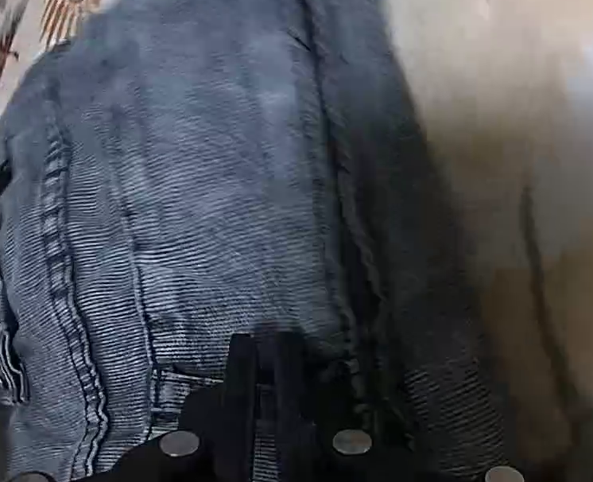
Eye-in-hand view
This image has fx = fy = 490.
I'd like the distance from the camera to the surface at column 431, row 66. Answer: 13 cm.
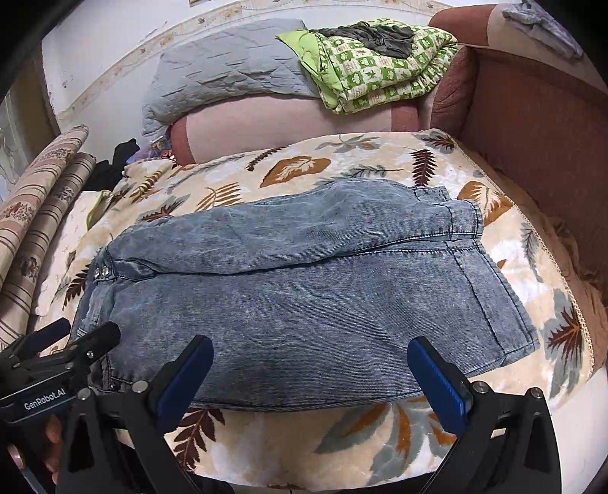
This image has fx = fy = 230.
I'd like the distance from the camera to the surface at column 151, row 358. Answer: 21 cm.
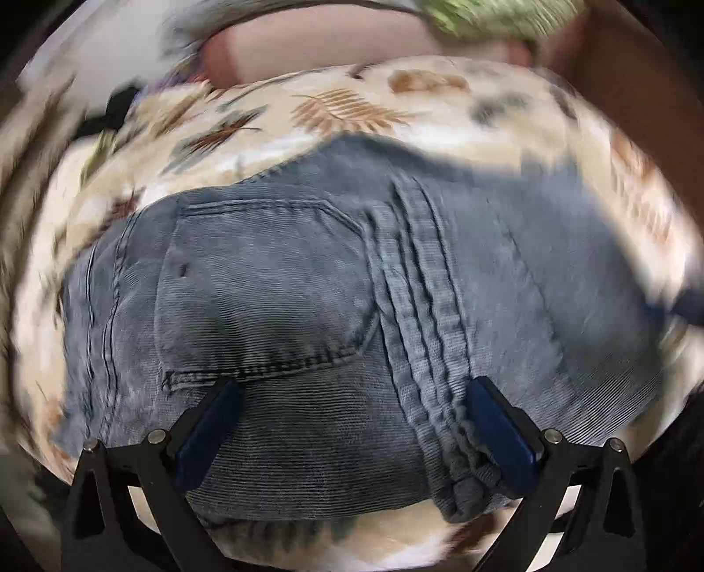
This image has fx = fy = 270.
I'd like the distance from the camera to the surface at column 363, row 473. Answer: 10 cm.
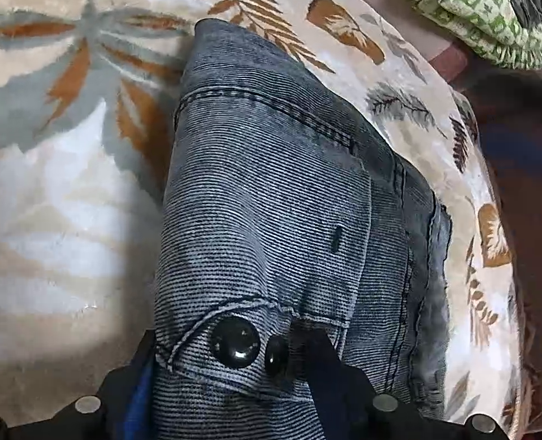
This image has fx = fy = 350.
I'd like the distance from the camera to the surface at column 204, row 137. Answer: 13 cm.
